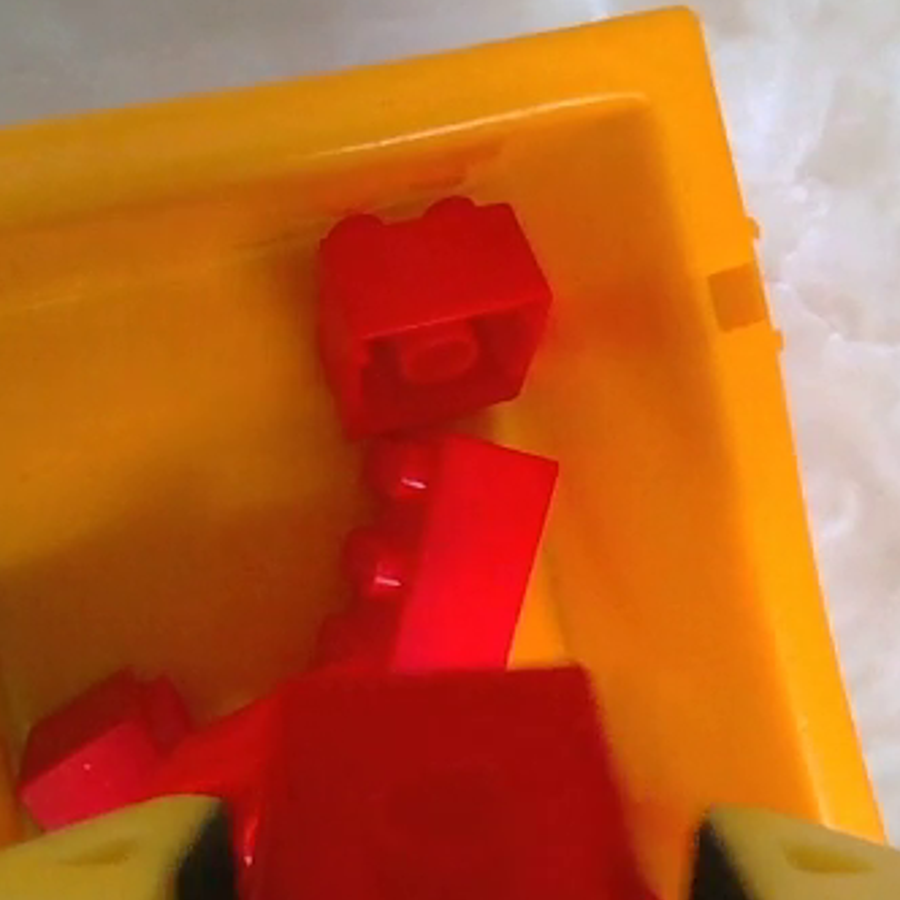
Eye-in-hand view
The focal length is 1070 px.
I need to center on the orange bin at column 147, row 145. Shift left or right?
Left
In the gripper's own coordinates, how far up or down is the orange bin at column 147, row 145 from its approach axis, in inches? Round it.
2 inches up
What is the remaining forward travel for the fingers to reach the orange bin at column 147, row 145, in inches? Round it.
About 2 inches
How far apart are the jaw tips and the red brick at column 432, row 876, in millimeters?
About 12 millimeters
